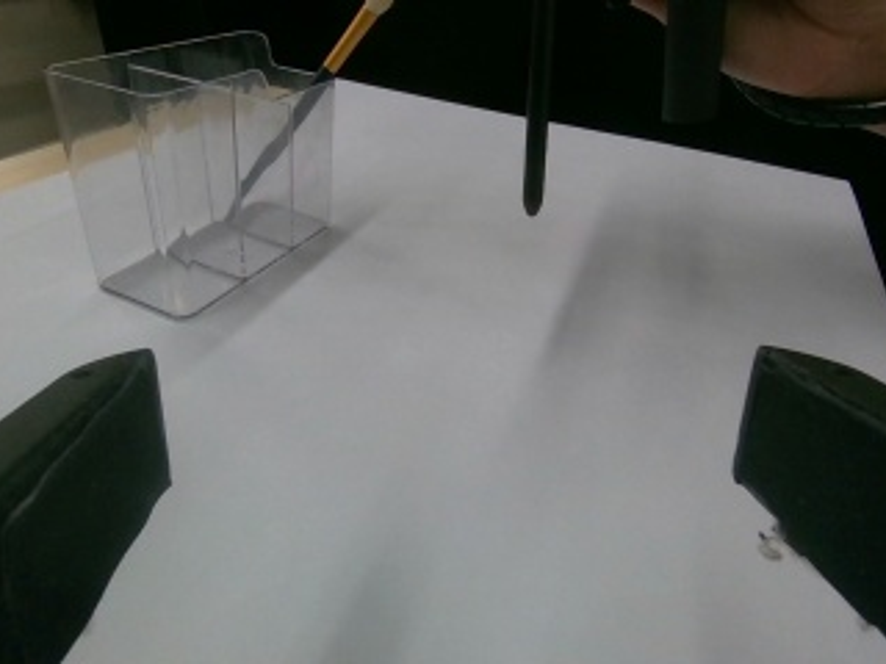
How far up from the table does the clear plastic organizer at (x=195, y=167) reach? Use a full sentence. In this pose, the height of the clear plastic organizer at (x=195, y=167) is 0.099 m.
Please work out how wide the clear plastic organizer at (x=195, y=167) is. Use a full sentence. The clear plastic organizer at (x=195, y=167) has a width of 0.129 m.
